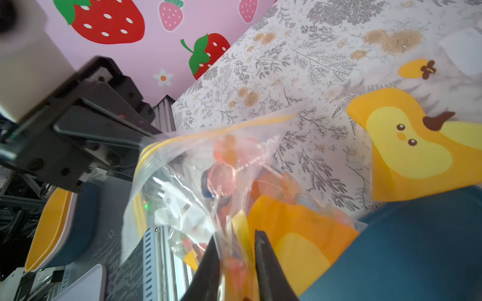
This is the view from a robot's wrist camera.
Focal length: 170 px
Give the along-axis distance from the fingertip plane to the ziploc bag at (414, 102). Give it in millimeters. 138 millimeters
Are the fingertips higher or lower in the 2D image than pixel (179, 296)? higher
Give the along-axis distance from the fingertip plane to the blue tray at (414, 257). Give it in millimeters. 46 millimeters
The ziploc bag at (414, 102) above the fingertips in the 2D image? yes
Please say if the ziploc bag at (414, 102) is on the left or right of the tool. right
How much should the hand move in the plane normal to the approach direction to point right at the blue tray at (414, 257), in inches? right: 7.0 inches; down: 3.3 inches
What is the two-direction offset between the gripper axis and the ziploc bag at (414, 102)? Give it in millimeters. right: 206 millimeters; up: 43 millimeters
